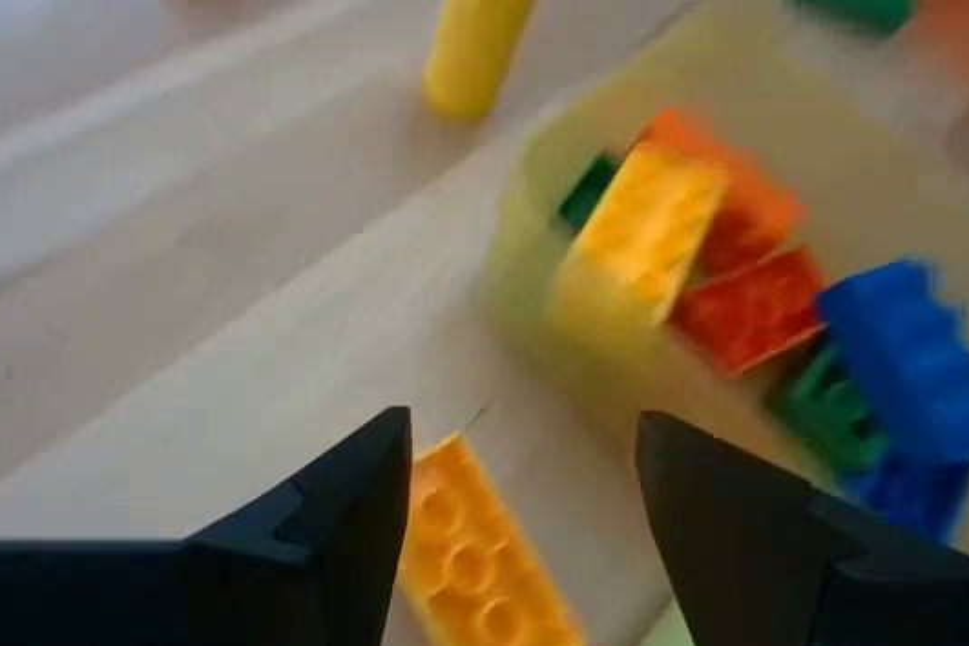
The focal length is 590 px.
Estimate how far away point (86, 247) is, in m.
0.18
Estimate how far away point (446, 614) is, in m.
0.15
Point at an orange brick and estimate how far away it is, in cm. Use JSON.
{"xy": [479, 559], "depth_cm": 15.4}
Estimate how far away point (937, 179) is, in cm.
29.8
